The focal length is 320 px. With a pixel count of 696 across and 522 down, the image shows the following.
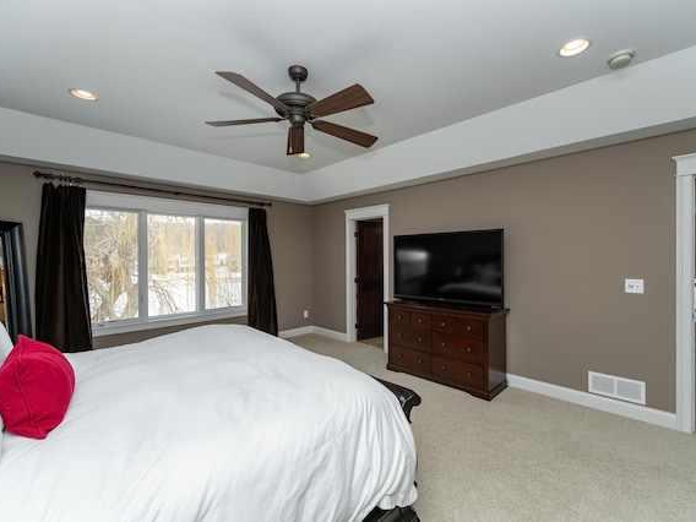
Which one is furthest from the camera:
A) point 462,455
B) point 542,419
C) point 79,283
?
point 79,283

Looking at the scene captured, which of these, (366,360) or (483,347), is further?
(366,360)

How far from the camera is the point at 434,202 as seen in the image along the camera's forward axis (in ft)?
13.5

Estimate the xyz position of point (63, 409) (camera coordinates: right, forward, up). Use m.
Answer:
(-1.15, 1.33, -0.60)

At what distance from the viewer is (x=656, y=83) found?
7.40 ft

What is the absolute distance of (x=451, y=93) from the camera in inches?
105

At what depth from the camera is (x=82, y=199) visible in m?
3.65

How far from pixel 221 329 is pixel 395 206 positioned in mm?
2872

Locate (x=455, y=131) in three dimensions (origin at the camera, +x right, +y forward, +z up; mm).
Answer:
(1109, 3302, 1334)

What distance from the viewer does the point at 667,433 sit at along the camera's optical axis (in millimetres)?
2480

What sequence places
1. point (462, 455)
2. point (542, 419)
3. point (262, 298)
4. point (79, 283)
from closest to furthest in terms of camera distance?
point (462, 455), point (542, 419), point (79, 283), point (262, 298)

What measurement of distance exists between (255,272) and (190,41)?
3.42m

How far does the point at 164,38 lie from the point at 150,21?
15 centimetres

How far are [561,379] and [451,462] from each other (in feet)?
5.52

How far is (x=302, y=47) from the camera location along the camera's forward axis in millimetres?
2068

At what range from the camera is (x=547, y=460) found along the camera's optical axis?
2.20 meters

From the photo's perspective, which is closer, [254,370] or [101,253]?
[254,370]

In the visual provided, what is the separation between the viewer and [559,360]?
3.14m

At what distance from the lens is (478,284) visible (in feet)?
11.5

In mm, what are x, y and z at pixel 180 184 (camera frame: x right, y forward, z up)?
(-2150, 4200, 989)

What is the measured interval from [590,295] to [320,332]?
13.4 ft

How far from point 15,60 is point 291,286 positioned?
408 centimetres
